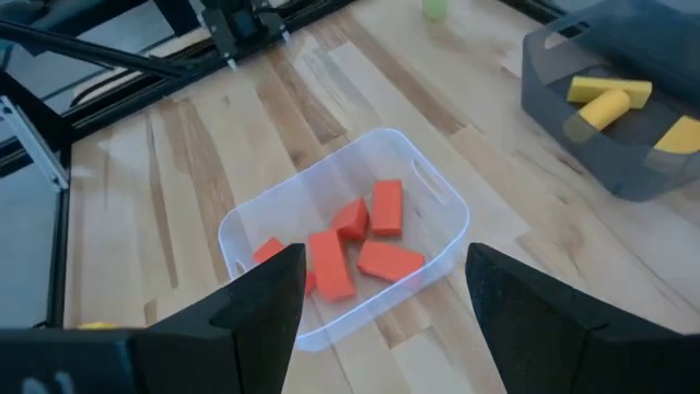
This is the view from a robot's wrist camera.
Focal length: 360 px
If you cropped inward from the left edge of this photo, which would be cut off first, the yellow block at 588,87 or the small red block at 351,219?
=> the small red block
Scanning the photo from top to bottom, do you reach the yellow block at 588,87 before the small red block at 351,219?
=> yes
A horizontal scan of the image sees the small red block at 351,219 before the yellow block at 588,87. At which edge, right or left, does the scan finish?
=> right
